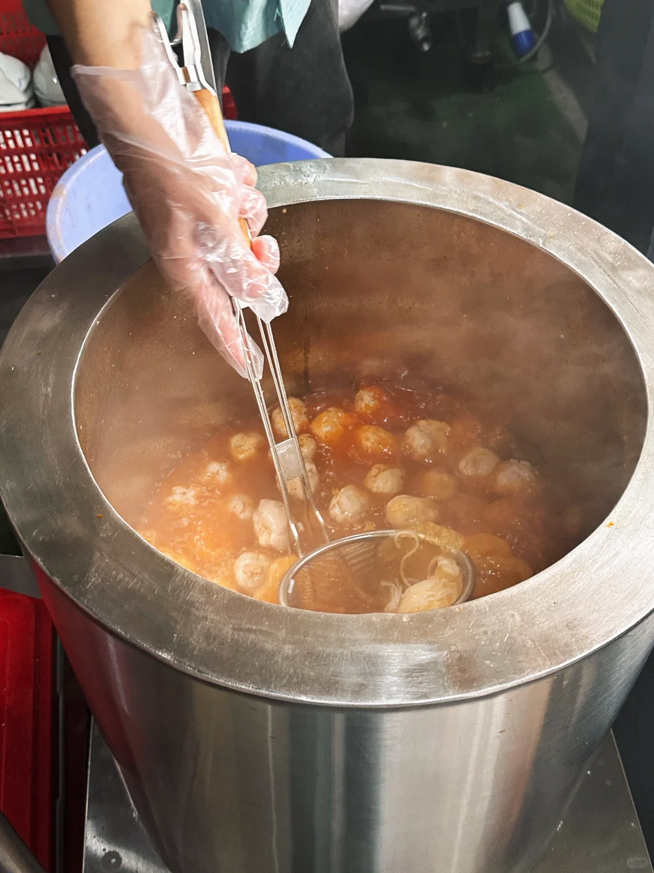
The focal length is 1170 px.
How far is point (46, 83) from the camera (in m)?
1.521
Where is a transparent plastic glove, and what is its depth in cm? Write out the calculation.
Position in the image: (188, 194)
Edge pixels: (117, 69), (261, 370)
Apparent size = √((261 − 117)² + (370 − 69)²) = 334 px
True size ≈ 23.7 cm
Distance from the camera = focal length × true size ÷ apparent size = 1170 × 23.7 ÷ 334 = 83.0 cm
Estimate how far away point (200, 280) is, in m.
0.858
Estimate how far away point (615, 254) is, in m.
0.844
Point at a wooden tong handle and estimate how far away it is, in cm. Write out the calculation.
Position in the image: (221, 134)
Edge pixels: (205, 88), (251, 245)
Apparent size = √((251 − 205)² + (245 − 88)²) = 164 px
True size ≈ 11.7 cm
Distance from the camera = focal length × true size ÷ apparent size = 1170 × 11.7 ÷ 164 = 83.5 cm
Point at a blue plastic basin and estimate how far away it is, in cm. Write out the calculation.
Position in the image: (111, 202)
Edge pixels: (45, 218), (309, 142)
Apparent size = √((309 − 45)² + (218 − 142)²) = 275 px
True size ≈ 27.7 cm
Distance from the camera = focal length × true size ÷ apparent size = 1170 × 27.7 ÷ 275 = 117.9 cm
